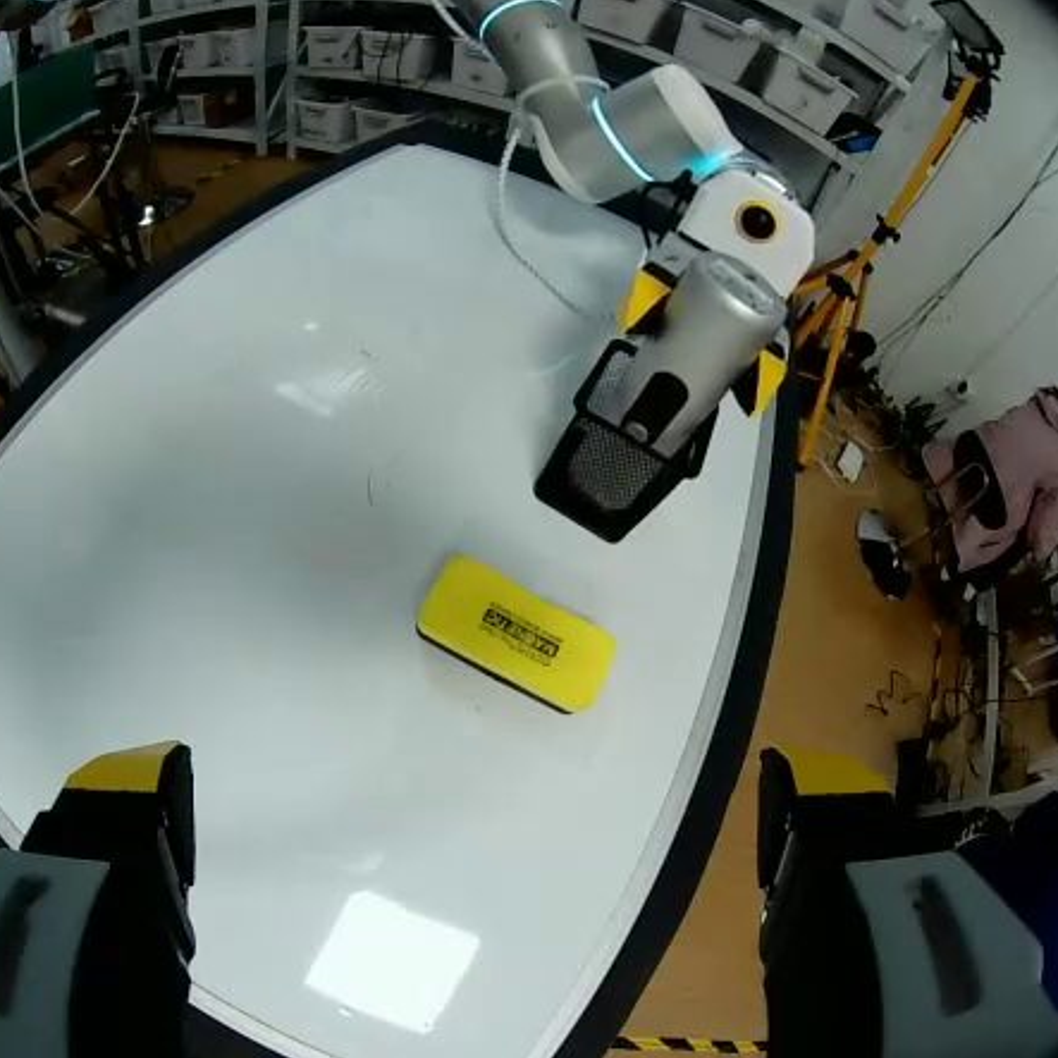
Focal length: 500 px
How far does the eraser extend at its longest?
11.1 cm
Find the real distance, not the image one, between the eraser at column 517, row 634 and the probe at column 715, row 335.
18.3 cm
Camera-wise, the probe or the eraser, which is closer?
the probe
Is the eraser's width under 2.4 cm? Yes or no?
no
